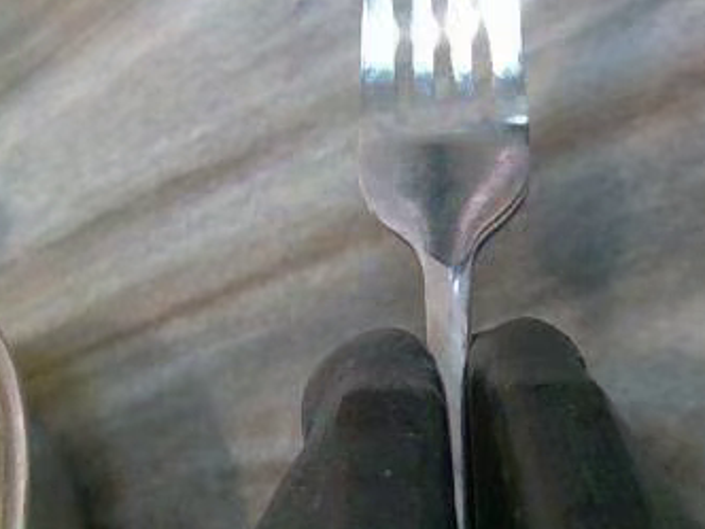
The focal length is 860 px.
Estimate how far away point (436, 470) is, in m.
0.07
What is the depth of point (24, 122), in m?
0.28
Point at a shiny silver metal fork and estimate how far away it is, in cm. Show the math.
Pixel: (442, 98)
Edge pixels: (366, 199), (521, 199)
Apparent size = 521 - 366 = 155 px
Actual size: about 2.2 cm
Distance from the camera = focal length * actual size / apparent size = 860 * 2.2 / 155 = 12.2 cm
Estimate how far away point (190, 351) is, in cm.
16.9
